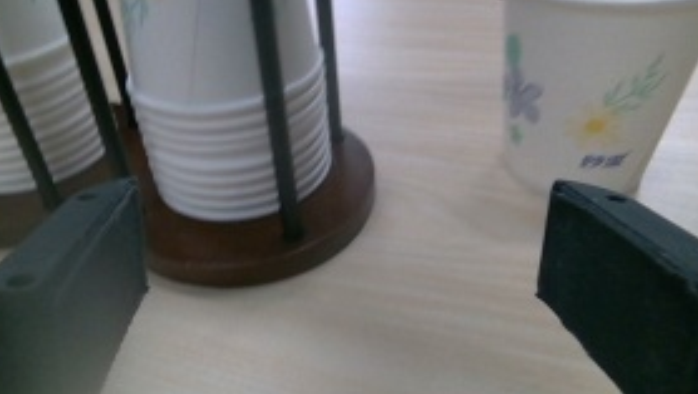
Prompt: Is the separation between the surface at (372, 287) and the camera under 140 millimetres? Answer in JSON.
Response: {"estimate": false}

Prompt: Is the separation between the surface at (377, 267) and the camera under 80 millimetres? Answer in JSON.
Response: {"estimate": false}

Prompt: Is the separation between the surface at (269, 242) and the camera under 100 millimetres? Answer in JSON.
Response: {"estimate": false}

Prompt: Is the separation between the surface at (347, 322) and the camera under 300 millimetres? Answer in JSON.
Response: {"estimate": true}

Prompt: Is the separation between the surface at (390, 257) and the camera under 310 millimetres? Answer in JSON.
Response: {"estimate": true}

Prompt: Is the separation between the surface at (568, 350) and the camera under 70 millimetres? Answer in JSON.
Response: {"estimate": false}

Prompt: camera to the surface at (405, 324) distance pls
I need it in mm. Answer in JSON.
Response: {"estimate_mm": 173}

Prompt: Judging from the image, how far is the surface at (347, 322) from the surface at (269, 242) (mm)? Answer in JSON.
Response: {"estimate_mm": 38}

